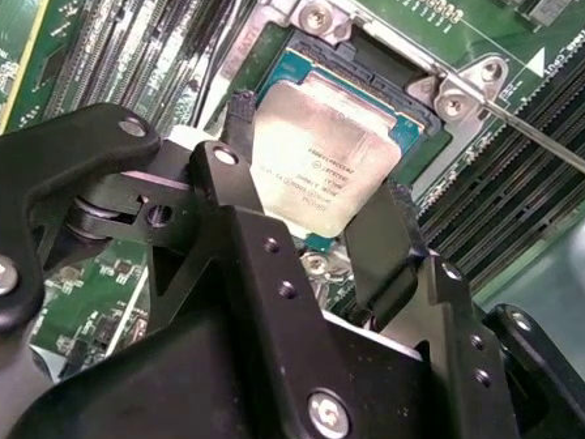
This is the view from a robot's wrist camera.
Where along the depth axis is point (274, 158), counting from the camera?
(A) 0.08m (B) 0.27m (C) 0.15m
(C)
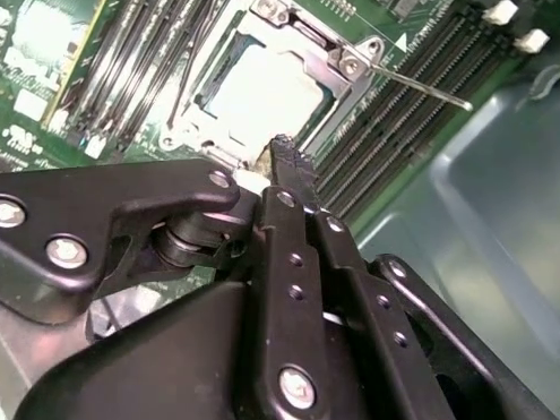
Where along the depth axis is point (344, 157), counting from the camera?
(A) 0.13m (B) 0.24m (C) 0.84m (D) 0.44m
(B)
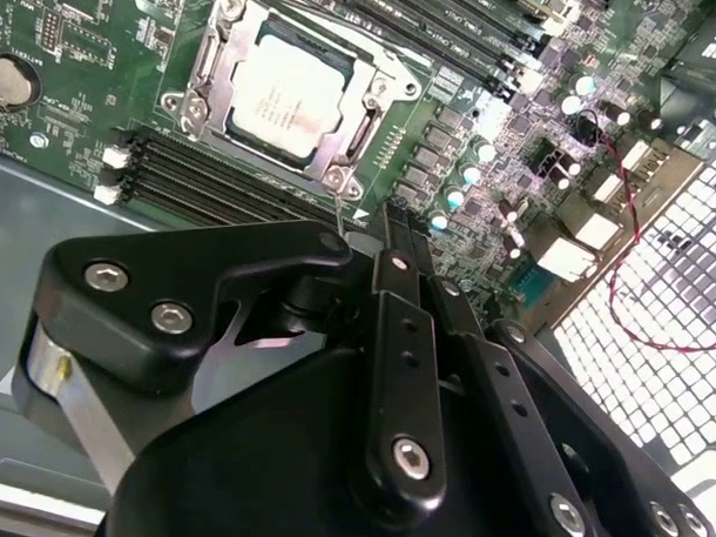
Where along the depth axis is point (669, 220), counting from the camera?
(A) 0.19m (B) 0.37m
(A)
